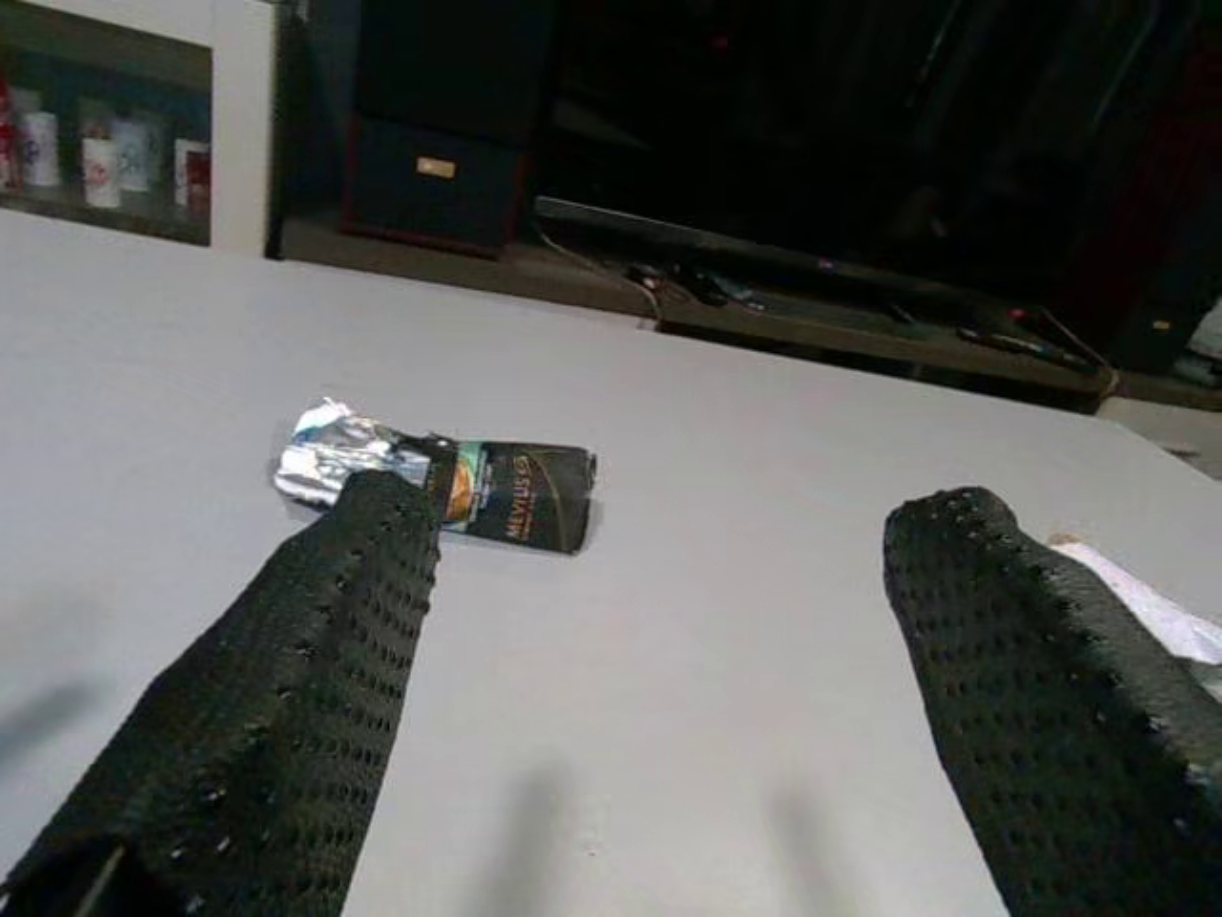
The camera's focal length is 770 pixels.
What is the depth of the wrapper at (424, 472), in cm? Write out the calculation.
Physical size ≈ 12.7 cm
Opposite edges: (288, 446), (589, 504)
Apparent size = √((589 − 288)² + (504 − 446)²) = 307 px
Distance from the camera = focal length × physical size / apparent size = 770 × 12.7 / 307 = 31.9 cm
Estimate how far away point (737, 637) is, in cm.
30.1
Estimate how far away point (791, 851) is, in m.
0.22
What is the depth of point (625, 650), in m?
0.28
